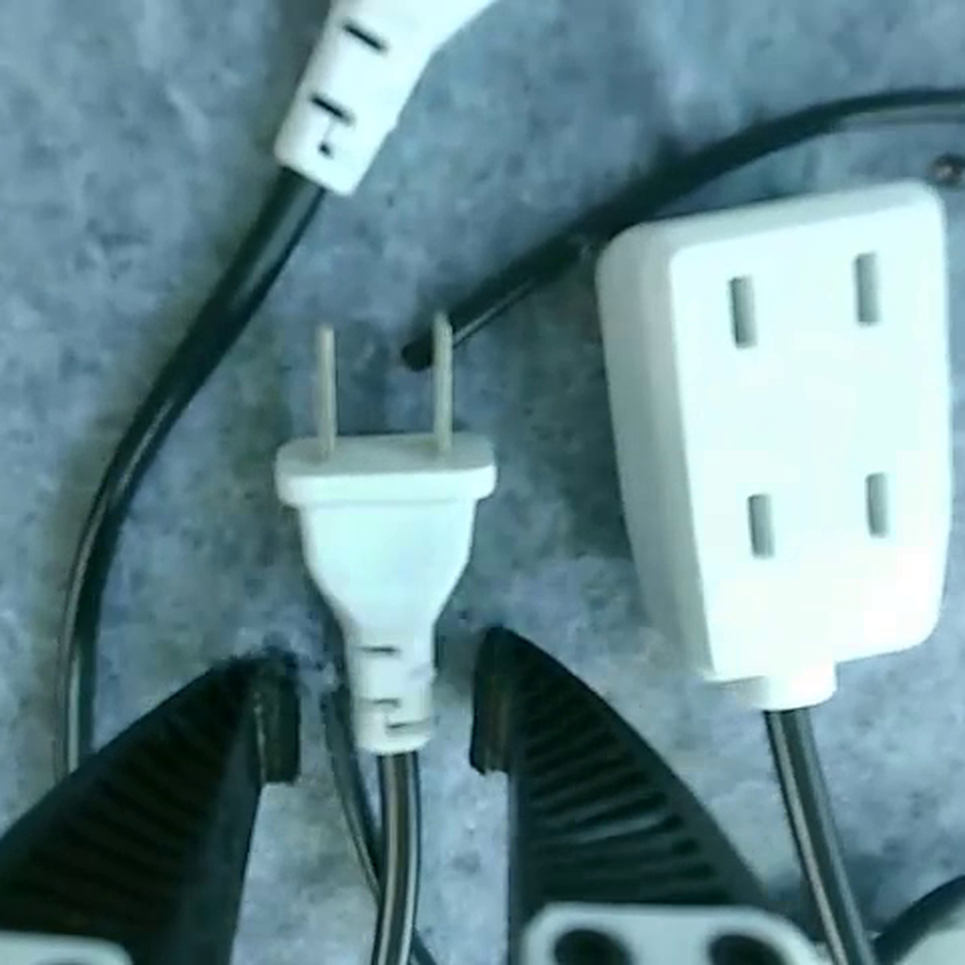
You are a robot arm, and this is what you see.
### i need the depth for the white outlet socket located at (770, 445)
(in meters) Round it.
0.09 m.

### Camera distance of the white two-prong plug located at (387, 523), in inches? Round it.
4 in.

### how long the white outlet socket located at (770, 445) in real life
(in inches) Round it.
2 in.

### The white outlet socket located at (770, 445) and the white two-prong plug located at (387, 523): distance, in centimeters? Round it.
4 cm.

